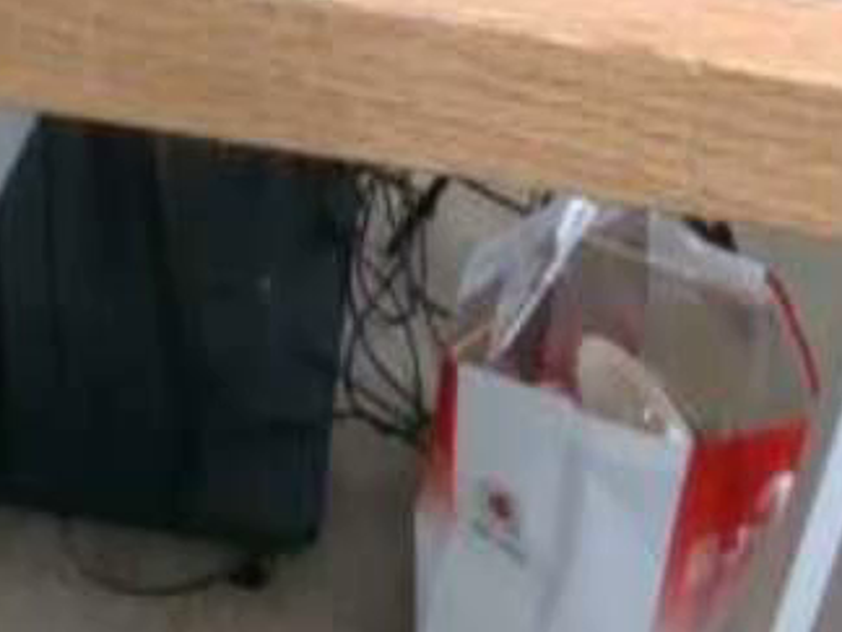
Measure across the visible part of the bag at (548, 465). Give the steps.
True size ≈ 28.0 cm
Edge pixels: (437, 407), (744, 567)
Size in the image = sqrt((744 - 437)^2 + (567 - 407)^2) = 346 px
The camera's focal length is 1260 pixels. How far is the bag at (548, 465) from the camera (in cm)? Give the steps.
Depth = focal length * true size / size in the image = 1260 * 28.0 / 346 = 102.0 cm
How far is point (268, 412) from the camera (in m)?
1.33
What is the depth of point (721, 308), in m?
1.15
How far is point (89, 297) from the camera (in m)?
1.41
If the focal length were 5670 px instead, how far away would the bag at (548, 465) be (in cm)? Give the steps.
Depth = focal length * true size / size in the image = 5670 * 28.0 / 346 = 458.8 cm
